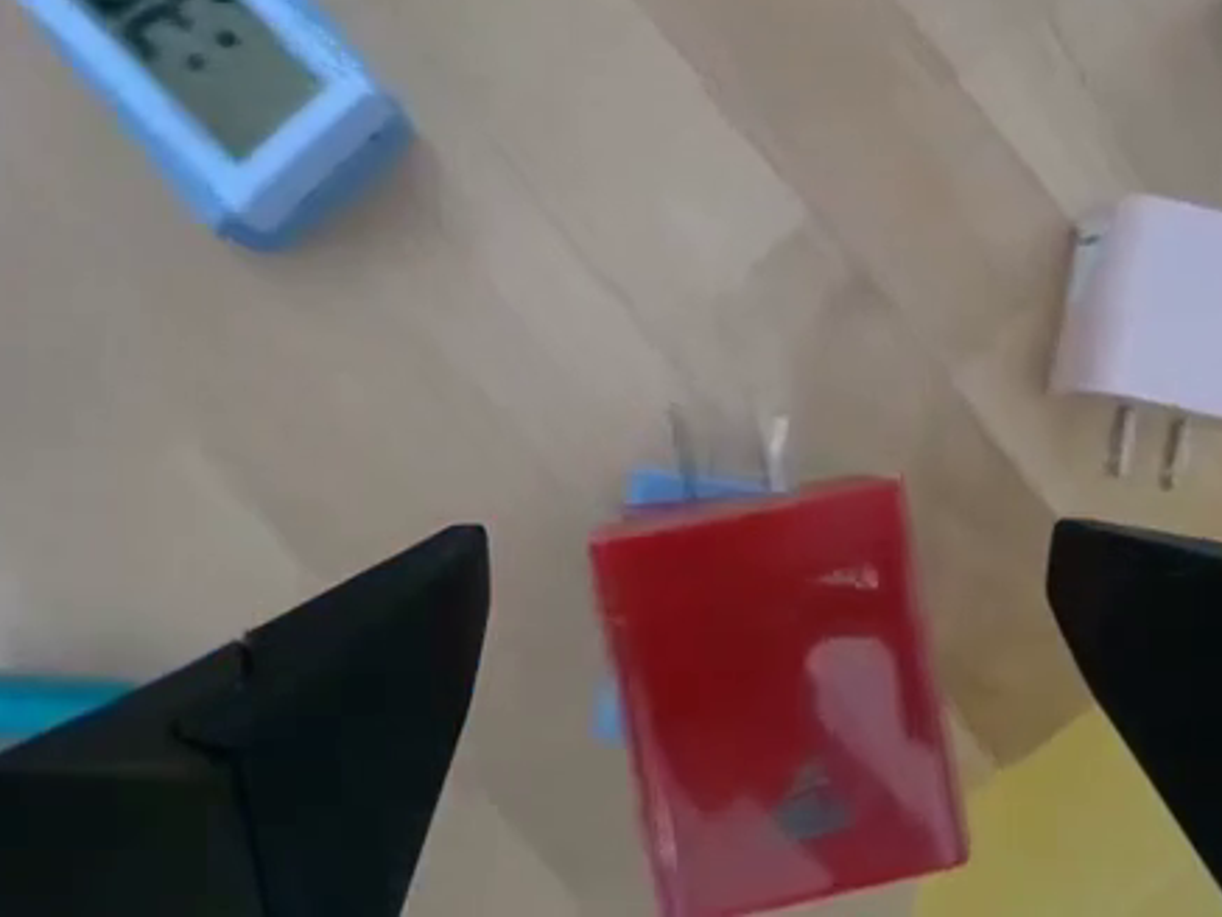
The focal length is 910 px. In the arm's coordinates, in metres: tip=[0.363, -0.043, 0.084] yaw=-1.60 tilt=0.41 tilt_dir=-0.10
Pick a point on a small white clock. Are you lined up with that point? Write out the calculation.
Small white clock: at (202, 57)
Where the gripper would land: (770, 549)
Error right in the image ≈ -0.101 m
Error up in the image ≈ 0.085 m
Image right, in the arm's axes = (cos(yaw), sin(yaw)) = (cos(-1.60), sin(-1.60)) = (-0.029, -1.000)
Image up, in the arm's axes = (-sin(yaw), cos(yaw)) = (1.000, -0.029)
Move = error right × image right + error up × image up = -0.101 × (-0.029, -1.000) + 0.085 × (1.000, -0.029) = (0.088, 0.099) m
Goal = tip + move = (0.363, -0.043) + (0.088, 0.099) = (0.451, 0.056) m
Distance to move = √(0.088² + 0.099²) = 0.132 m
Lined up (within 0.02 m)? 0.132 ≥ 0.02, so no
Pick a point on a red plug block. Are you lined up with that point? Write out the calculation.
Red plug block: at (781, 680)
Where the gripper would land: (770, 549)
Error right in the image ≈ 0.002 m
Error up in the image ≈ -0.019 m
Image right, in the arm's axes = (cos(yaw), sin(yaw)) = (cos(-1.60), sin(-1.60)) = (-0.029, -1.000)
Image up, in the arm's axes = (-sin(yaw), cos(yaw)) = (1.000, -0.029)
Move = error right × image right + error up × image up = 0.002 × (-0.029, -1.000) + (-0.019) × (1.000, -0.029) = (-0.019, -0.001) m
Goal = tip + move = (0.363, -0.043) + (-0.019, -0.001) = (0.344, -0.044) m
Distance to move = √((-0.019)² + (-0.001)²) = 0.019 m
Lined up (within 0.02 m)? 0.019 < 0.02, so yes
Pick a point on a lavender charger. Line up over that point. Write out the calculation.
Lavender charger: at (1184, 311)
Where the gripper would land: (770, 549)
Error right in the image ≈ 0.092 m
Error up in the image ≈ 0.043 m
Image right, in the arm's axes = (cos(yaw), sin(yaw)) = (cos(-1.60), sin(-1.60)) = (-0.029, -1.000)
Image up, in the arm's axes = (-sin(yaw), cos(yaw)) = (1.000, -0.029)
Move = error right × image right + error up × image up = 0.092 × (-0.029, -1.000) + 0.043 × (1.000, -0.029) = (0.040, -0.093) m
Goal = tip + move = (0.363, -0.043) + (0.040, -0.093) = (0.403, -0.136) m
Distance to move = √(0.040² + (-0.093)²) = 0.101 m
Lined up before moving (within 0.02 m)? 0.101 ≥ 0.02, so no
